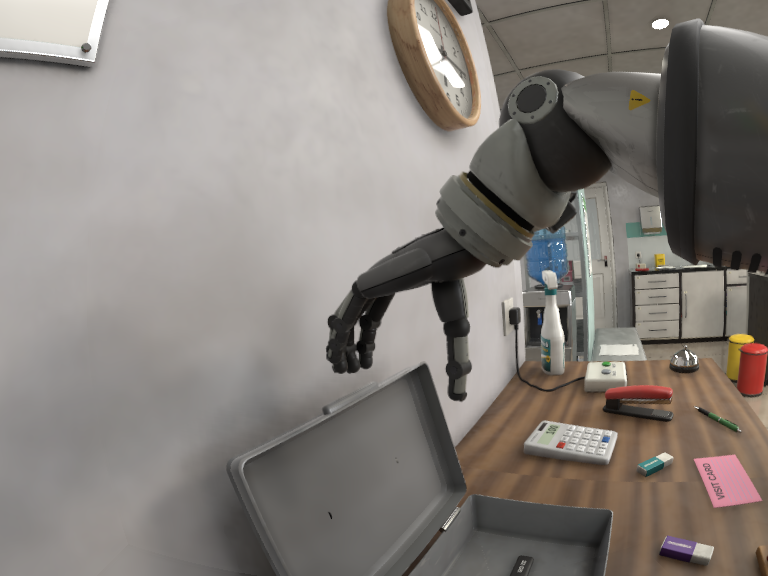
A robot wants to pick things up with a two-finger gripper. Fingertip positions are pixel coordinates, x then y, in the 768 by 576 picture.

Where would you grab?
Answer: [[678, 574], [690, 533]]

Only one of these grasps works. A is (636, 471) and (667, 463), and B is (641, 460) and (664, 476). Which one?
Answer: B

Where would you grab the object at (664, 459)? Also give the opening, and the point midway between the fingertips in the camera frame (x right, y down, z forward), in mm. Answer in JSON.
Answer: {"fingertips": [[634, 475], [674, 459]], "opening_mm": 81, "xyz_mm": [394, 261, 408]}

